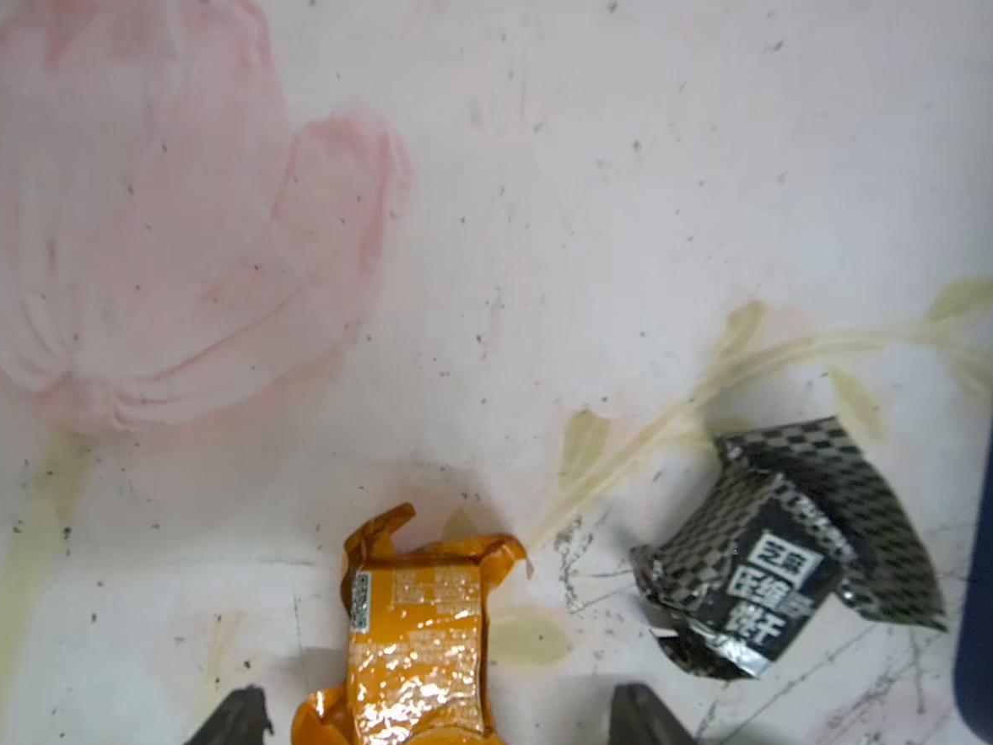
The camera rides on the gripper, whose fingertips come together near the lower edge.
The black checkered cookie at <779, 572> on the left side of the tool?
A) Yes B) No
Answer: B) No
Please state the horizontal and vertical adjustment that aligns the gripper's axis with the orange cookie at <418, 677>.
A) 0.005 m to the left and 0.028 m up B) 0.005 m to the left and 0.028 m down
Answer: B) 0.005 m to the left and 0.028 m down
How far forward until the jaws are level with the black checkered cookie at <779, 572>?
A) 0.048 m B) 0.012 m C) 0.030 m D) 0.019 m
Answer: A) 0.048 m
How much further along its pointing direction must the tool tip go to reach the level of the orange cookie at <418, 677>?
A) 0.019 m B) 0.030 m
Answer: B) 0.030 m
